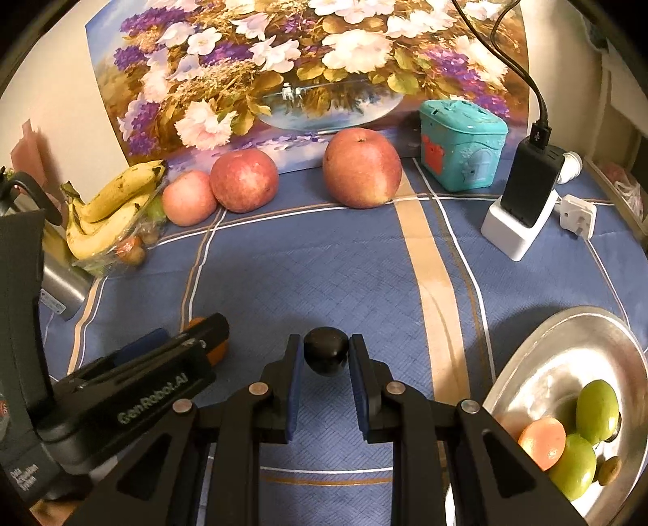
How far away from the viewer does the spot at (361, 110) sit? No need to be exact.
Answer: roughly 235 mm
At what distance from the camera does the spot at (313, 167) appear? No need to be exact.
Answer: roughly 292 mm
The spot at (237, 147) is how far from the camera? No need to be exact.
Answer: roughly 269 mm
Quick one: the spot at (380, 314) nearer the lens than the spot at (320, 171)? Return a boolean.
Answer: true
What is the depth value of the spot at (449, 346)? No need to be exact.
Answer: roughly 143 mm
